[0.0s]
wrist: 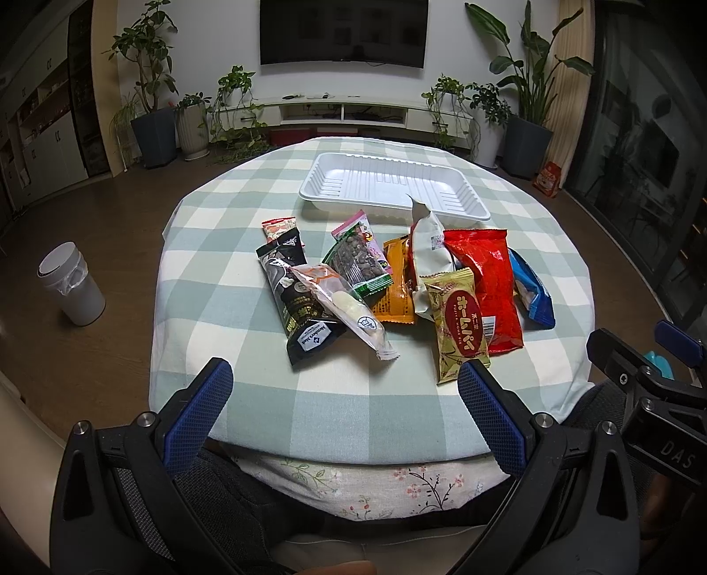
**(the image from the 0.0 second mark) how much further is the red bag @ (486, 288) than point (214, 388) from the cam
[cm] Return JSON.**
{"answer_cm": 11.9}

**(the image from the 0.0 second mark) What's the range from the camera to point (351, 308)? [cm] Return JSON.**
{"answer_cm": 21.4}

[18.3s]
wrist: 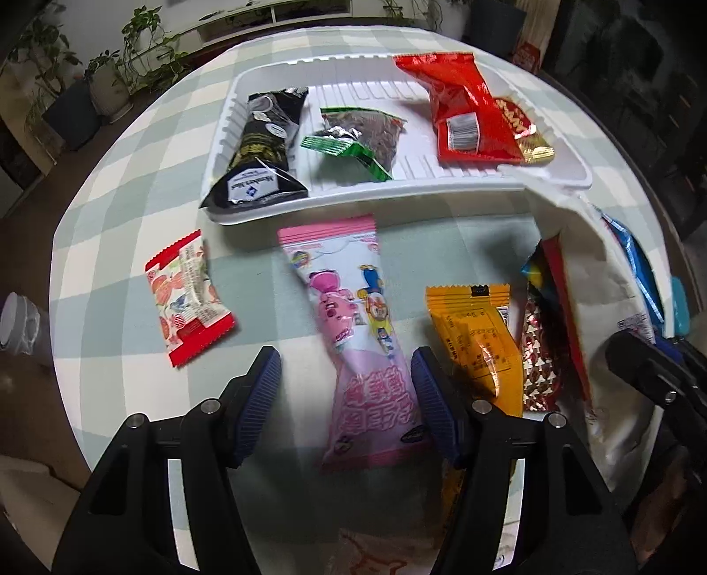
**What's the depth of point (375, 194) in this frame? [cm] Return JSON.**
{"answer_cm": 12.2}

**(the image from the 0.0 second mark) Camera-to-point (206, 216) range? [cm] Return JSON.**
{"answer_cm": 36.6}

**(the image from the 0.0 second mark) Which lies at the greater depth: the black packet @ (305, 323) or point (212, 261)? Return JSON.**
{"answer": "point (212, 261)"}

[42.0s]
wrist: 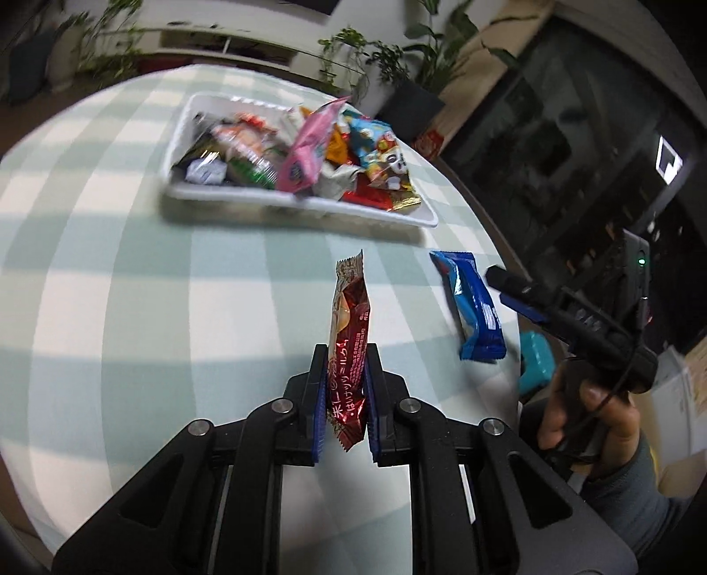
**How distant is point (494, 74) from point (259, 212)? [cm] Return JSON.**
{"answer_cm": 280.9}

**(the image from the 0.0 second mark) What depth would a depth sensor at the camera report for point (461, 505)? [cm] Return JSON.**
{"answer_cm": 13.6}

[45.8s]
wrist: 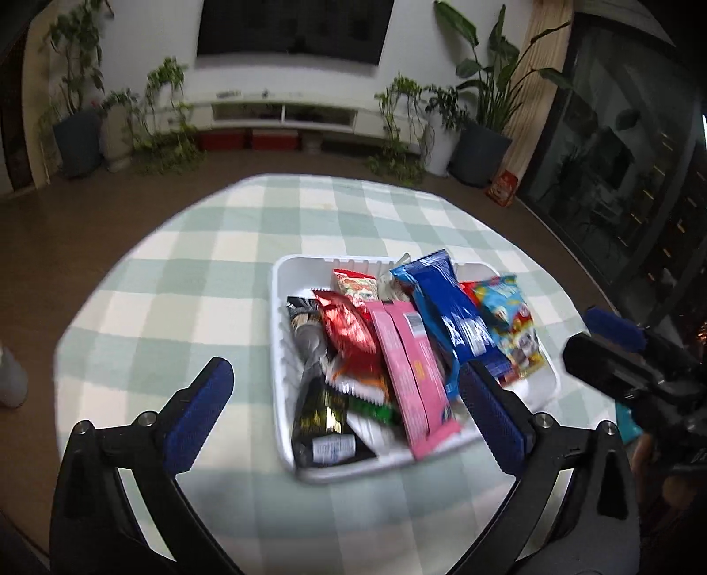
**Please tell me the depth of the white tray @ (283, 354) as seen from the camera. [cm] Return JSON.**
{"answer_cm": 18.6}

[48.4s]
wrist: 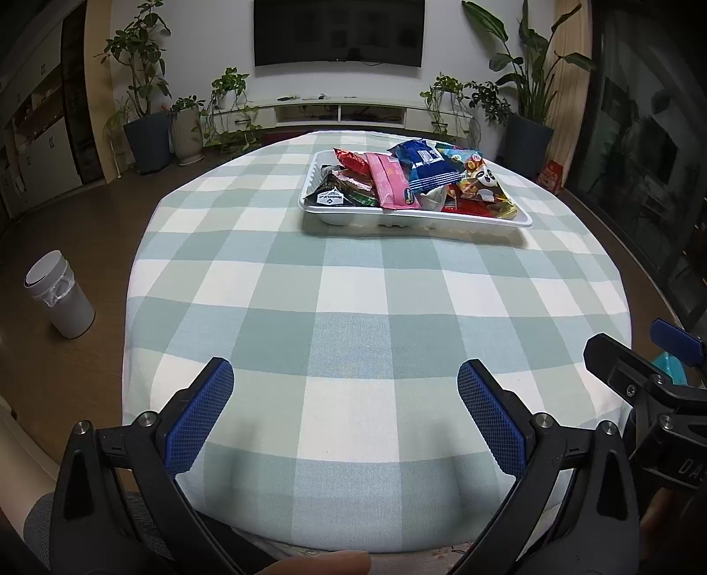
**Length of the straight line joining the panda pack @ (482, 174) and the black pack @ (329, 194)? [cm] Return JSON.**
{"answer_cm": 18.2}

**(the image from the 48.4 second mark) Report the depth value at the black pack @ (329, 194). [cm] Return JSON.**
{"answer_cm": 26.2}

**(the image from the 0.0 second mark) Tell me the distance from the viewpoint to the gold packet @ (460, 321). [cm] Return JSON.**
{"answer_cm": 19.3}

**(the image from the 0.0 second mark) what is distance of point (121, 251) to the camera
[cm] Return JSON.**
{"answer_cm": 111.9}

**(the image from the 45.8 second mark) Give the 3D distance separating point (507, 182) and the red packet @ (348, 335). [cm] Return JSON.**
{"answer_cm": 226.6}

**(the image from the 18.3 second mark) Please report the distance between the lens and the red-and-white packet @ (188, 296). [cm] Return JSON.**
{"answer_cm": 12.0}

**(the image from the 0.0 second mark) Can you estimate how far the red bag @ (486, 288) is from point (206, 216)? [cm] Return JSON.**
{"answer_cm": 37.9}

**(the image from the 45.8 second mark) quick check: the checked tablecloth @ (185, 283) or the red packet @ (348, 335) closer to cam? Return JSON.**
{"answer": "red packet"}

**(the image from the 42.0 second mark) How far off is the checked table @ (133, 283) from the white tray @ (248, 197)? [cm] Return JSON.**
{"answer_cm": 9.2}

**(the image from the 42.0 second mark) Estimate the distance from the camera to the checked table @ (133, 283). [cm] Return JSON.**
{"answer_cm": 12.3}

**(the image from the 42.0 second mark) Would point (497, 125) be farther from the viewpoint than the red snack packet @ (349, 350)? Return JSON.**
{"answer": true}

